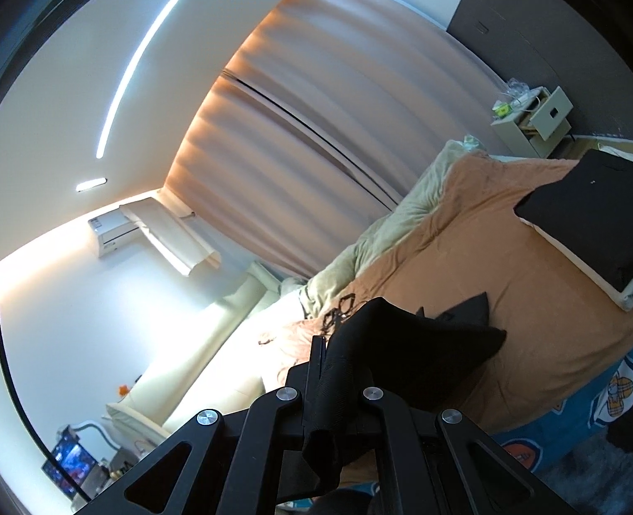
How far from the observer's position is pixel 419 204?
1.236m

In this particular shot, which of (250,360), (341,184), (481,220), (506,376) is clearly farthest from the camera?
(341,184)

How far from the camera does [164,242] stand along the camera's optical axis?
173.0 cm

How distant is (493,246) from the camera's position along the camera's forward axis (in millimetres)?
572

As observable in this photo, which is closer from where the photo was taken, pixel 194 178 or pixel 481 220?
pixel 481 220

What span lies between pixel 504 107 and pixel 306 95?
141.4cm

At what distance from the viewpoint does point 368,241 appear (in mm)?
1572

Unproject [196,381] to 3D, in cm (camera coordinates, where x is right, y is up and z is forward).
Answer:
(-71.6, -71.4, 127.2)

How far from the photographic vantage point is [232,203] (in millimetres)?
2185

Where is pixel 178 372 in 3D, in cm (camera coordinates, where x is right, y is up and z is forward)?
(-81.4, -65.0, 123.6)

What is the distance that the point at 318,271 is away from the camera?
7.275 ft

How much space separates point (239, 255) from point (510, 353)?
2373mm

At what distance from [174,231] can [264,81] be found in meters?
1.416

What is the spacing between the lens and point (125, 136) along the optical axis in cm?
126.3

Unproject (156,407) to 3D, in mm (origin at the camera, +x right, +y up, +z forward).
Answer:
(-863, -766, 997)

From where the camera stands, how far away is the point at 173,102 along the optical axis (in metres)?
1.450

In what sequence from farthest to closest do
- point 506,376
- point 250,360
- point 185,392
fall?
1. point 250,360
2. point 185,392
3. point 506,376

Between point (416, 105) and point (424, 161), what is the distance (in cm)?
42.5

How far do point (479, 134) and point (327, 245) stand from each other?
1.503 metres

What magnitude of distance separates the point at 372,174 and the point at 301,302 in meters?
1.048

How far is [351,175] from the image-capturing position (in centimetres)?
185.0

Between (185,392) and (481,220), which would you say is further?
(185,392)

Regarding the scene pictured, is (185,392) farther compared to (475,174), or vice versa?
(185,392)
